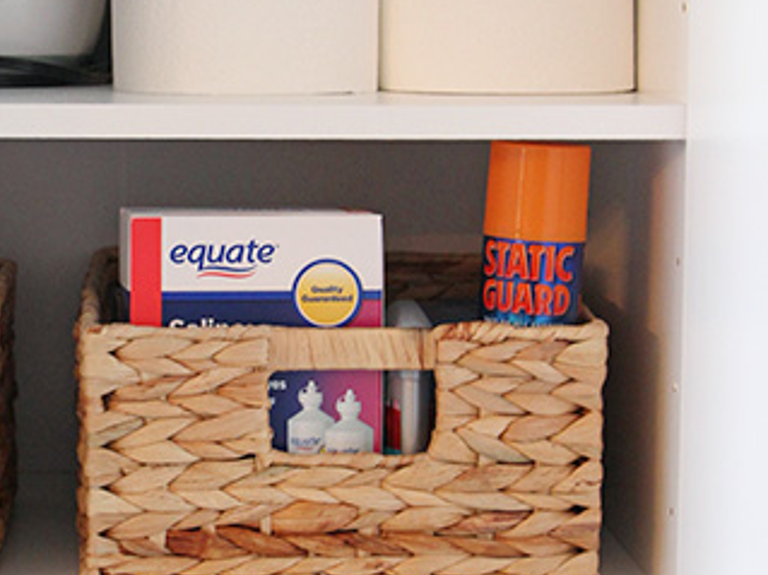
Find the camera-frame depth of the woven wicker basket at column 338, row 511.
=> 1.663 metres
